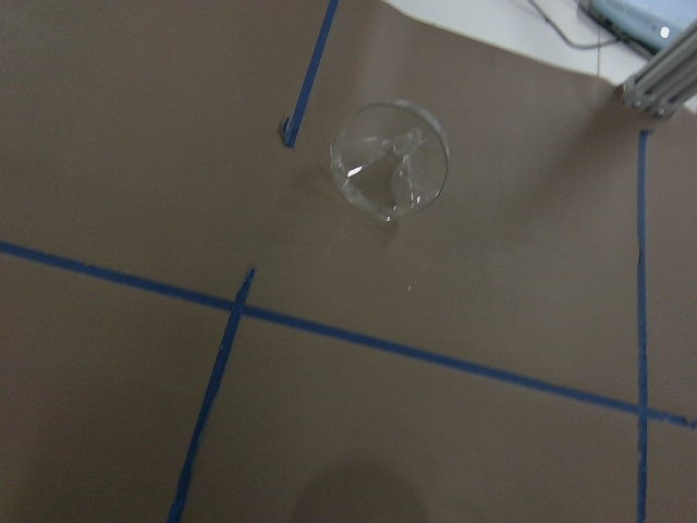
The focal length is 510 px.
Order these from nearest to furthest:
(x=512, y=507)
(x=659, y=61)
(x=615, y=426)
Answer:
(x=512, y=507) < (x=615, y=426) < (x=659, y=61)

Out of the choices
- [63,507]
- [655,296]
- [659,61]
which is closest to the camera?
[63,507]

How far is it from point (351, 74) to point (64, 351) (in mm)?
385

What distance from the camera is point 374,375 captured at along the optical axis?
449 mm

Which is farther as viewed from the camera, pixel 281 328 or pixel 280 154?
pixel 280 154

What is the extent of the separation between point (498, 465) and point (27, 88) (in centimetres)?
54.9

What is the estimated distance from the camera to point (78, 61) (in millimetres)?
488

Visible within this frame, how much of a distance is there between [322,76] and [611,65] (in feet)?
1.677

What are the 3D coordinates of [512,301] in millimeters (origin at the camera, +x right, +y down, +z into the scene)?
(161, 36, 499)

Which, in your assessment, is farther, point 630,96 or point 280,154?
point 630,96

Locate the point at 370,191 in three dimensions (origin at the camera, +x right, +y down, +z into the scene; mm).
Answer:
(22, -73, 505)

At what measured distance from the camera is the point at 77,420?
392 millimetres

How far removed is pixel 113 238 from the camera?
0.441m

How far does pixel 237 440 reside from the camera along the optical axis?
1.344 ft

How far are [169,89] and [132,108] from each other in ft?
0.132

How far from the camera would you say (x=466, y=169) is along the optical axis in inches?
21.17

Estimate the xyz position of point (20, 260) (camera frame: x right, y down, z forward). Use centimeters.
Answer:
(-27.4, -0.3, 42.0)

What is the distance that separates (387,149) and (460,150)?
3.22 inches

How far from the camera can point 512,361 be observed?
0.479m

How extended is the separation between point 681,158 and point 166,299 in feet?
1.967

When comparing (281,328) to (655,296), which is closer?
(281,328)

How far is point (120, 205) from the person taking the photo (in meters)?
0.452

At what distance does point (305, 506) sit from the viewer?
1.329 feet
